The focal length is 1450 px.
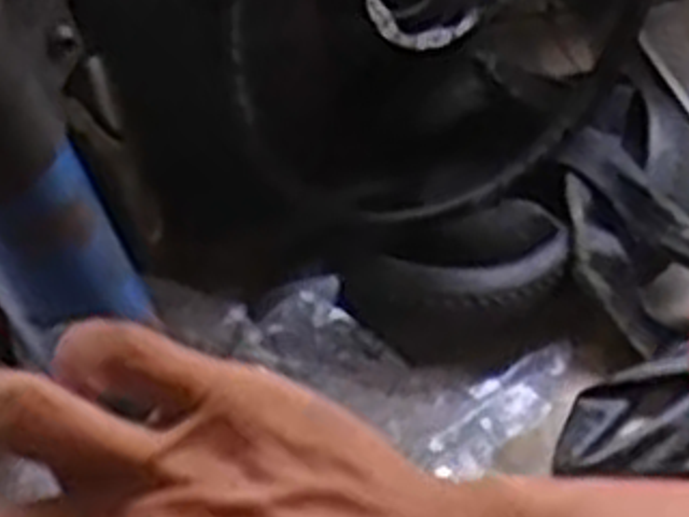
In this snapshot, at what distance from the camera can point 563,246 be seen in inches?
61.44

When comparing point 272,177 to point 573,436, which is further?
point 573,436

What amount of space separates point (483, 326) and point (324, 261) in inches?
7.56

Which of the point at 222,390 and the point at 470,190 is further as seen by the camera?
the point at 470,190

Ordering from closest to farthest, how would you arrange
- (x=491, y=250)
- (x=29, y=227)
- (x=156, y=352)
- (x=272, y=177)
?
(x=156, y=352)
(x=29, y=227)
(x=272, y=177)
(x=491, y=250)

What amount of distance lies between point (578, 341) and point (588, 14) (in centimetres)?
49.9

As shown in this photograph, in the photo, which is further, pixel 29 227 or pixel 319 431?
pixel 29 227

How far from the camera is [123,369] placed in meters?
0.355

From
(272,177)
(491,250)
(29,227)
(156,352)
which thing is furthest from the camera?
(491,250)

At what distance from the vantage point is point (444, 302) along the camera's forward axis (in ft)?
4.885

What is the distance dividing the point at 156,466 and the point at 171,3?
97.7 centimetres

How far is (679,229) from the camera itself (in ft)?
5.150

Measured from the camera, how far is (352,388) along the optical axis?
1500mm

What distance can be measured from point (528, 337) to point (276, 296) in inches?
11.03

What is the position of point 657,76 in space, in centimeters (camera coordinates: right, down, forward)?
(39.4, -22.9, 180.8)

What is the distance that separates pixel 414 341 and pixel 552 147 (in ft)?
0.982

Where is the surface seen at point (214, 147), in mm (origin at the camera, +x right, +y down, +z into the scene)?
(-124, -106, 1393)

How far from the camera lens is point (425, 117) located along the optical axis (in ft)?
5.274

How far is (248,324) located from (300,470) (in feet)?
3.525

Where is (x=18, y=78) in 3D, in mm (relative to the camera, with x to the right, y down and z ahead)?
(-84, -46, 380)

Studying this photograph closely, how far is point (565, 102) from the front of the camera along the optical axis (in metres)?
1.653

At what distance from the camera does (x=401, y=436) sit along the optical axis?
1549mm

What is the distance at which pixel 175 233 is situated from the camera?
1.522 metres
